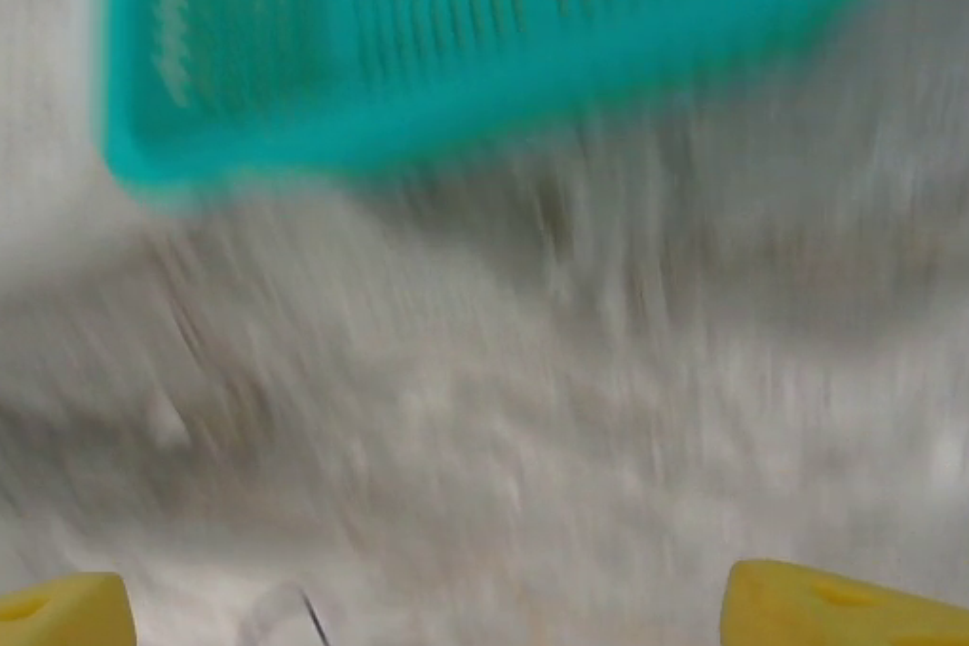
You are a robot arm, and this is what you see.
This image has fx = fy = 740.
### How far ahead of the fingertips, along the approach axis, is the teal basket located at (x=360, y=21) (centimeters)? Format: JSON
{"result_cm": 29.0}

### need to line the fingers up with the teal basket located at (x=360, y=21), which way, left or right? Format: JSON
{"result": "left"}

